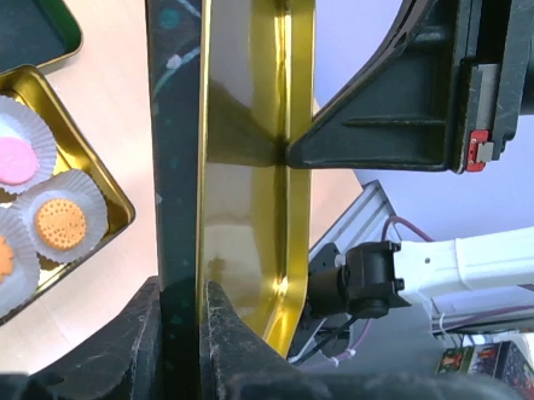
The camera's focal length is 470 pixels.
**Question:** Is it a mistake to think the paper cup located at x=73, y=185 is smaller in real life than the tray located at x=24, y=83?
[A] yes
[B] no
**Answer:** B

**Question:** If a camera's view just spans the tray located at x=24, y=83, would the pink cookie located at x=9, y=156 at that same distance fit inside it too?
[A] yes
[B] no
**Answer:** A

